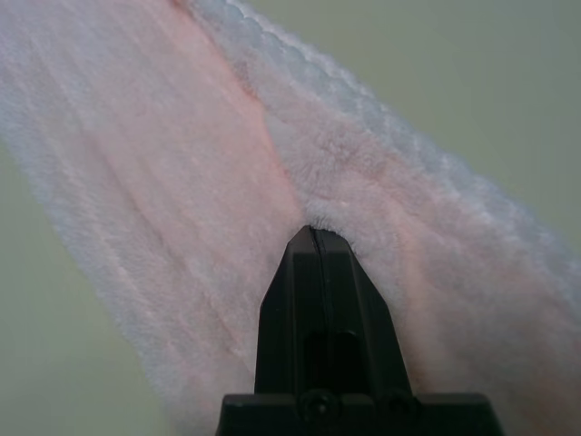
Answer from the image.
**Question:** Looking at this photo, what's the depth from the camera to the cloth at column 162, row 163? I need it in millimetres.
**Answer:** 147 millimeters

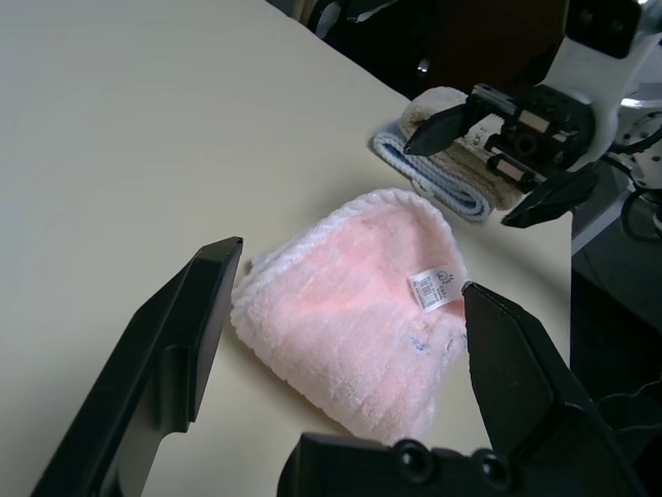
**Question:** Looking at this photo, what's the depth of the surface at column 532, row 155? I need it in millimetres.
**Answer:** 269 millimeters

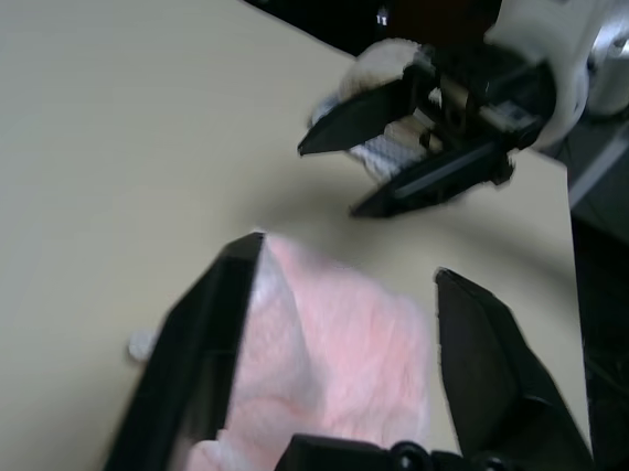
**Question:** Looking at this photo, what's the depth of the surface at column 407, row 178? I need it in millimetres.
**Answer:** 187 millimeters

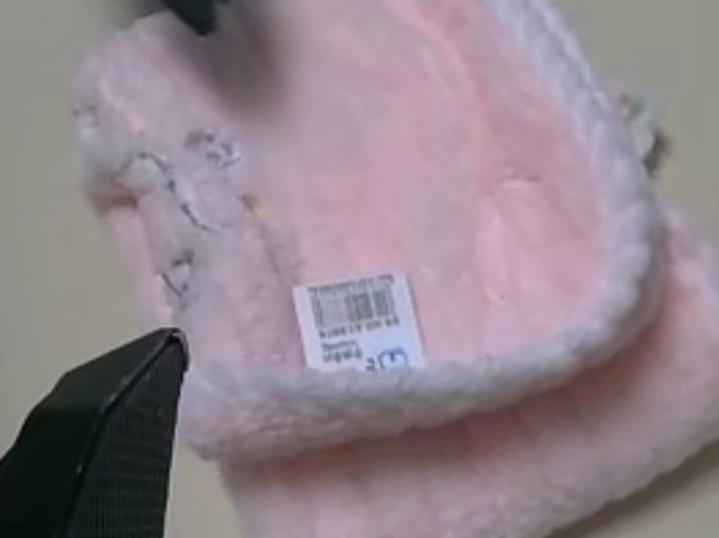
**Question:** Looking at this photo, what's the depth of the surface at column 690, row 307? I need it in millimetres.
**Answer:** 261 millimeters

